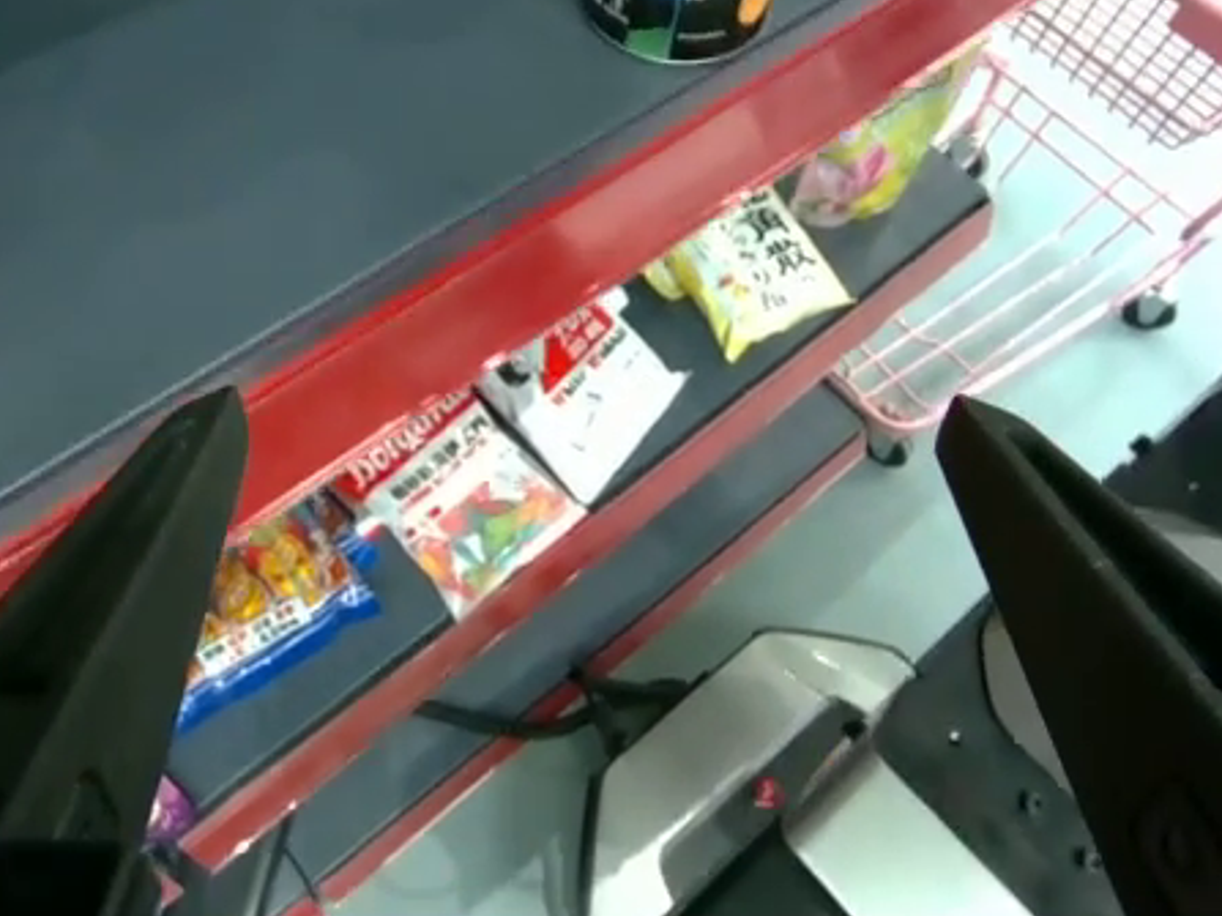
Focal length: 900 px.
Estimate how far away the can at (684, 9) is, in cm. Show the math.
Physical size ≈ 5.9 cm
Edges: (589, 9), (769, 9)
Size in pixels = 769 - 589 = 180 px
Distance = focal length × physical size / size in pixels = 900 × 5.9 / 180 = 29.5 cm
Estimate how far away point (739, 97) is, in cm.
29.7
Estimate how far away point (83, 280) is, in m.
0.253
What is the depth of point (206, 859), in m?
0.592
